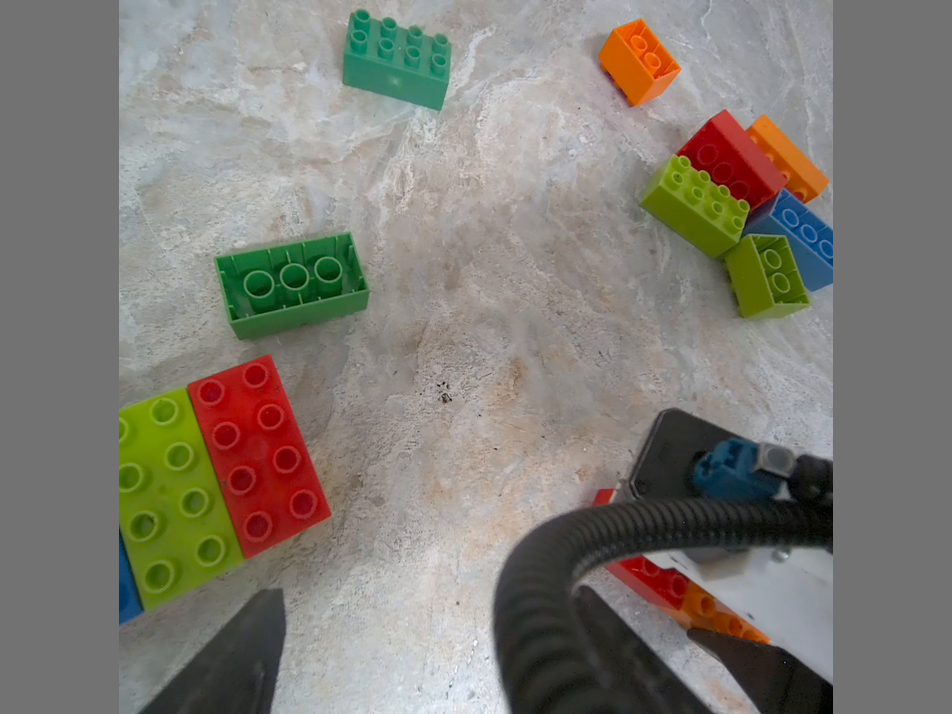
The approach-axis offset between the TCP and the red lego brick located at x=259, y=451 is 0.054 m.
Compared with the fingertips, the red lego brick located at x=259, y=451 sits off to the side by 0.060 m to the left.
